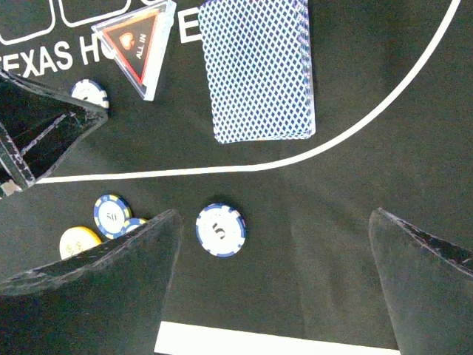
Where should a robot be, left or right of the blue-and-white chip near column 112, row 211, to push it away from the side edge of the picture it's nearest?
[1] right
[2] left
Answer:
[2]
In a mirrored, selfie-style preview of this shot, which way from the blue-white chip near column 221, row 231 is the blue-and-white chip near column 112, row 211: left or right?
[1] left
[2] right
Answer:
[2]
